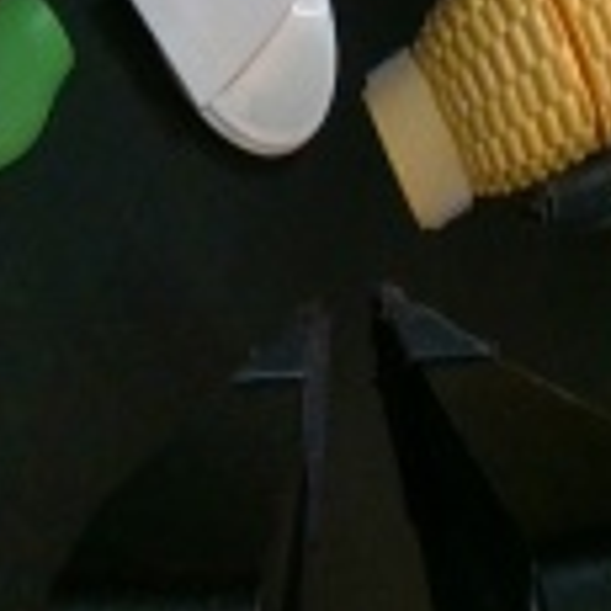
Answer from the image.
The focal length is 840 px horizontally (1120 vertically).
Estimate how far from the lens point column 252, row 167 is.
Roughly 31 cm
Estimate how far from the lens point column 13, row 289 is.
Roughly 23 cm
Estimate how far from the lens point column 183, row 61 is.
Roughly 28 cm
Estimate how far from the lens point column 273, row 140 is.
Roughly 31 cm
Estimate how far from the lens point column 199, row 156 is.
Roughly 29 cm
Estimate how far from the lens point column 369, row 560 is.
Roughly 32 cm
